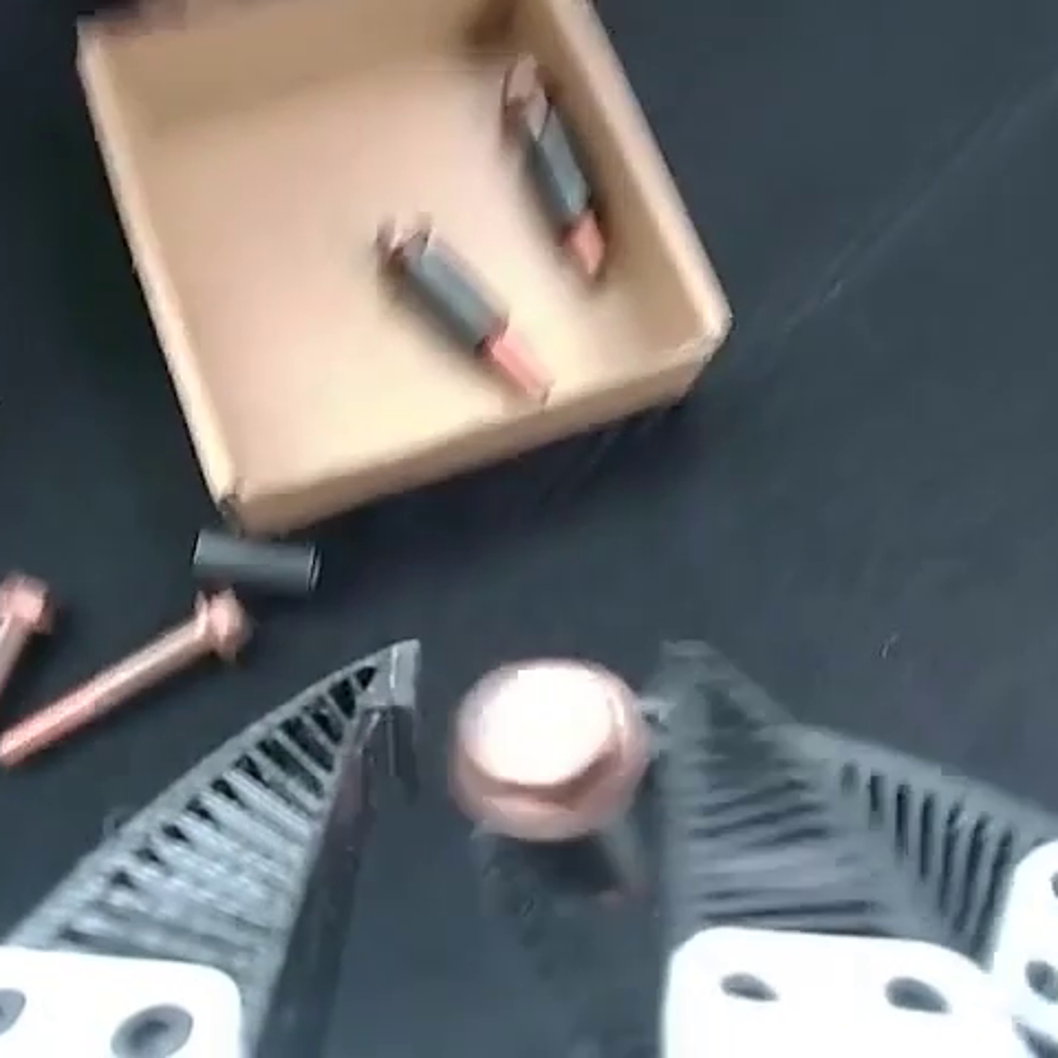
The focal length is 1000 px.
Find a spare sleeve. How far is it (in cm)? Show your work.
Pixel: (252, 565)
Endpoints: (195, 554), (315, 573)
Apparent size = sqrt((315 - 195)^2 + (573 - 554)^2) = 121 px
Physical size: about 3.2 cm
Depth = focal length * physical size / apparent size = 1000 * 3.2 / 121 = 26.4 cm
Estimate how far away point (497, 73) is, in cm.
31.9
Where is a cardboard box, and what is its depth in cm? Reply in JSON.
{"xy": [252, 263], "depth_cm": 29.6}
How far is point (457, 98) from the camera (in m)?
0.316
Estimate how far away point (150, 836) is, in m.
0.093
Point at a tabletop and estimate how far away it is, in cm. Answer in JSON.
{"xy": [918, 329], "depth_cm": 32.5}
